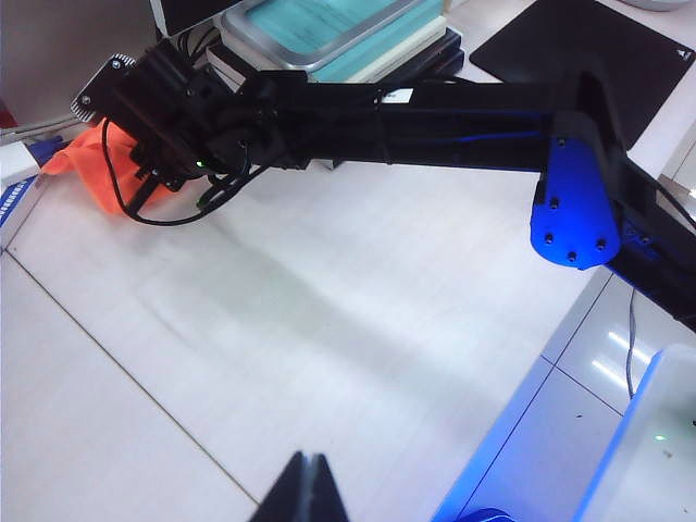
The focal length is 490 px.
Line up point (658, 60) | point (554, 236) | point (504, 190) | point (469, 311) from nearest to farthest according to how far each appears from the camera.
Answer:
point (554, 236) → point (469, 311) → point (504, 190) → point (658, 60)

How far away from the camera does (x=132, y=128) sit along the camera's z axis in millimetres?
463

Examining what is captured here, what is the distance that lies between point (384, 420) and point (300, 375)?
9.1 centimetres

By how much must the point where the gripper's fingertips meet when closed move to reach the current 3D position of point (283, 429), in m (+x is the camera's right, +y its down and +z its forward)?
(-0.059, 0.115, 0.358)

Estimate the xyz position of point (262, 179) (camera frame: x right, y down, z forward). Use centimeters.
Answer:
(-11.5, -10.0, 59.8)

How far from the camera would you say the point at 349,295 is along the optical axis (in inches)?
20.89

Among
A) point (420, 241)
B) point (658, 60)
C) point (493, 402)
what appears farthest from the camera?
point (658, 60)

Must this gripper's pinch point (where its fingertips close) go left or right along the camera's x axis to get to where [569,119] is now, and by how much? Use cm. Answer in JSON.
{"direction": "right", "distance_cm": 13.4}

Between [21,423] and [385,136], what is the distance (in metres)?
0.399

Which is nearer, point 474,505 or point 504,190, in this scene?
point 504,190

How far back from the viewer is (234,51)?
2.020 ft

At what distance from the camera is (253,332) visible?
49.8 cm

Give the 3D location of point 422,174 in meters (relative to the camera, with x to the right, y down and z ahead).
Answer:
(0.083, -0.112, 0.631)

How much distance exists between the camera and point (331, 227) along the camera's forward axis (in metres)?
0.574

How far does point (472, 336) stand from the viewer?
1.710ft

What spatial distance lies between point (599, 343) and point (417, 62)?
105.8cm

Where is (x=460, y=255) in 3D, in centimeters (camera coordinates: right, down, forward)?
(12.0, -0.8, 57.3)

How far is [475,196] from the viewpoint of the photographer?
622 millimetres

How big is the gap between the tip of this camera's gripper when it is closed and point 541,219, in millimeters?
283

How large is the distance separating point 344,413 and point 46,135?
45.3 cm

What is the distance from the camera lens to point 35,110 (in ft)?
1.853

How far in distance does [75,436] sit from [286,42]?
464mm

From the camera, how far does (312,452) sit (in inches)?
17.55

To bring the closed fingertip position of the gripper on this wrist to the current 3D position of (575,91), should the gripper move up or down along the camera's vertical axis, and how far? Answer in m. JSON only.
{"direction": "up", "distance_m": 0.139}

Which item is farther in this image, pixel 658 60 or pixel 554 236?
pixel 658 60

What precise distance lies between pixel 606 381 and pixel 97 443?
50.29 inches

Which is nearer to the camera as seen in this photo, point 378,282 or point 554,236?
point 554,236
